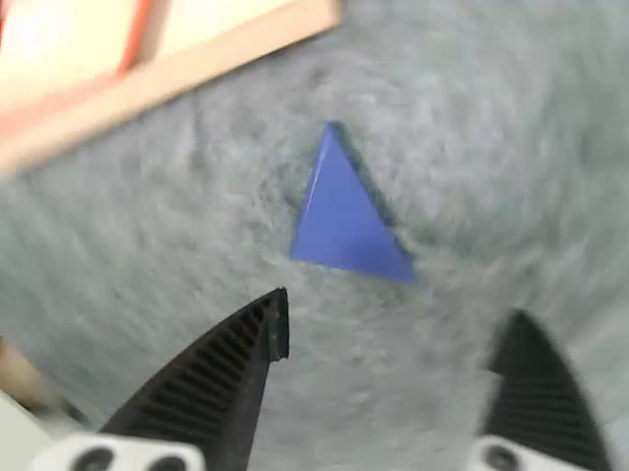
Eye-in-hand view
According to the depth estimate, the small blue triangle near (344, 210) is 15.7 centimeters from the camera.
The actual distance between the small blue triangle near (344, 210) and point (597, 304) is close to 11.6 centimeters.
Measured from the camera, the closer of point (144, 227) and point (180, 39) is point (180, 39).
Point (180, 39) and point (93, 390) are 14.9 centimeters apart.
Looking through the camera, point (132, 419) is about 8.1 centimeters away.
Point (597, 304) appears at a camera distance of 18.5 centimeters.
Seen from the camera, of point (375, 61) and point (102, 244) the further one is point (102, 244).
